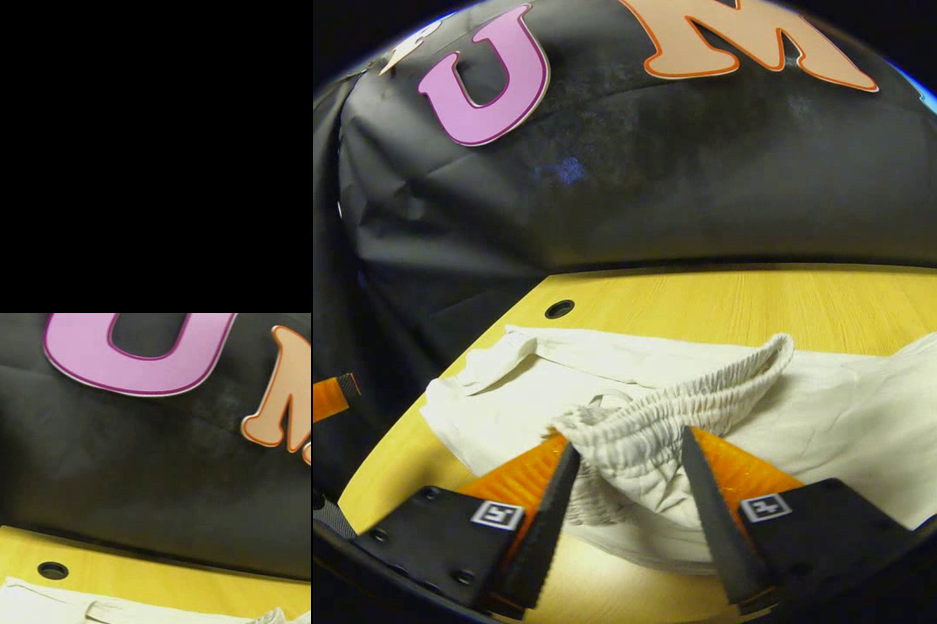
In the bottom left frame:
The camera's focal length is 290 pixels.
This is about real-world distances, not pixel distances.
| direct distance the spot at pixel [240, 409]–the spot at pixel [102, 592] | 427 millimetres |
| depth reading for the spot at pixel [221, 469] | 508 millimetres |
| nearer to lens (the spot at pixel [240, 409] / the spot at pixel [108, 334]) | the spot at pixel [108, 334] |
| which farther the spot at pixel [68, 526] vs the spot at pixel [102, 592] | the spot at pixel [68, 526] |
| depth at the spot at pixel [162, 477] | 497 millimetres |
